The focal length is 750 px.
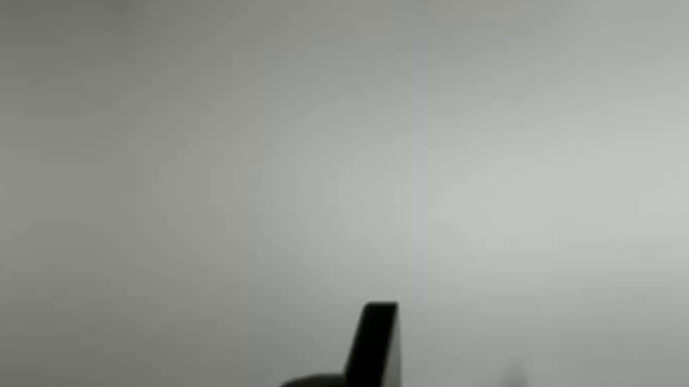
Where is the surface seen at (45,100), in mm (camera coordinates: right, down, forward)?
(-185, -58, 512)

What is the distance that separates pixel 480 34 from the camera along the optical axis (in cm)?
51.6

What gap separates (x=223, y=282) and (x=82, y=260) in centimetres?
9.2

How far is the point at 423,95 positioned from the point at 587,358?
0.256m

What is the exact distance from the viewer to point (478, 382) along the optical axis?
58.3 cm

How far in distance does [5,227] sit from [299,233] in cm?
18.7

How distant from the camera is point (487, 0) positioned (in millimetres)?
512

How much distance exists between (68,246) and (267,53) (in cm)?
18.6

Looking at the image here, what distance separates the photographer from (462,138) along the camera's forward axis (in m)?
0.536

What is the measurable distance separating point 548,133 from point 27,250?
36.6 cm

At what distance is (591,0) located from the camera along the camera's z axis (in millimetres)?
516

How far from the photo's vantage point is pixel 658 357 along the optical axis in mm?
590

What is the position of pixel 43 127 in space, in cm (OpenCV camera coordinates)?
(-18.8, -4.1, 51.6)

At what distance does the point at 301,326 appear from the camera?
56.0cm

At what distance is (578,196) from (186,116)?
0.942 ft

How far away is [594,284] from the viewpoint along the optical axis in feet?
1.873

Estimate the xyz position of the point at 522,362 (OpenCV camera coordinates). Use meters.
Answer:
(0.143, 0.136, 0.581)

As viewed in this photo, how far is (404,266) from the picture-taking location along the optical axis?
55.5cm
